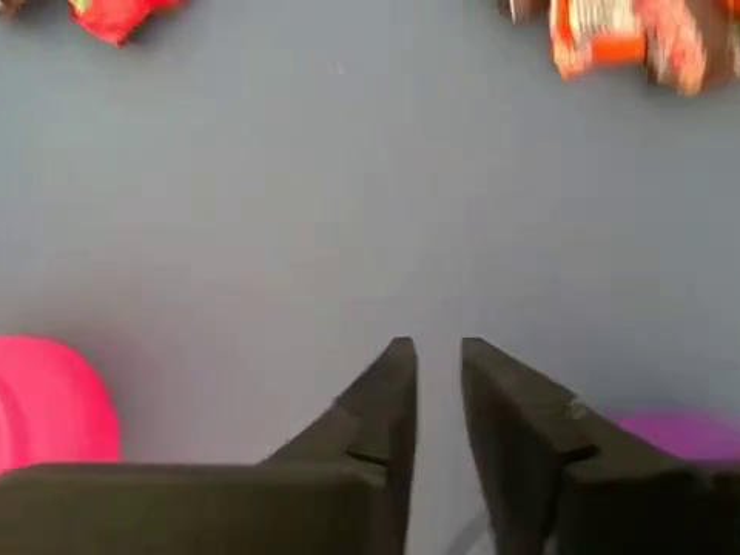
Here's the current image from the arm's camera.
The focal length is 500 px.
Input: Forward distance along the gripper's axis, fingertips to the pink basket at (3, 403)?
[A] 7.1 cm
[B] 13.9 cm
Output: A
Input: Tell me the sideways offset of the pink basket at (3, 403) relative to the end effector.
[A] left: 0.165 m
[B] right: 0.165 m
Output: A
